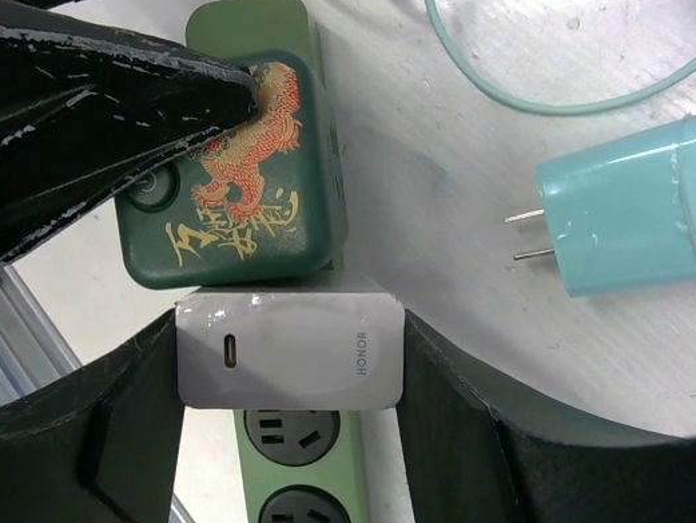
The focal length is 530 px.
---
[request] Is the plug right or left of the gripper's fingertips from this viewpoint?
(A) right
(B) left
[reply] A
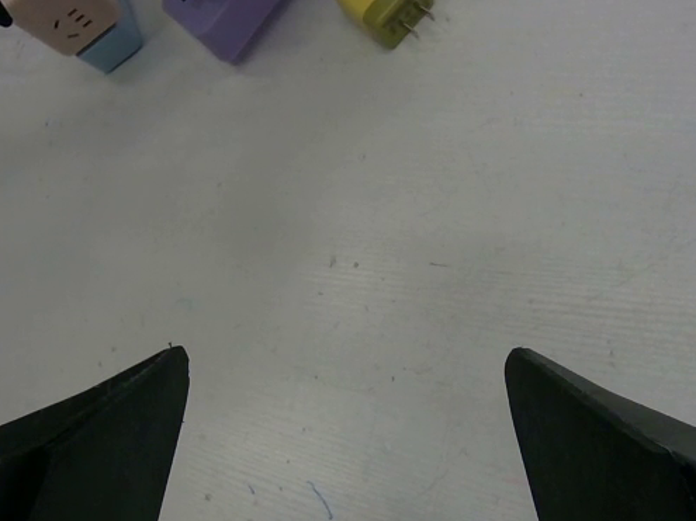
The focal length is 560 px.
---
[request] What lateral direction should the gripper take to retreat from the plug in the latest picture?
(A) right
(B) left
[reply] A
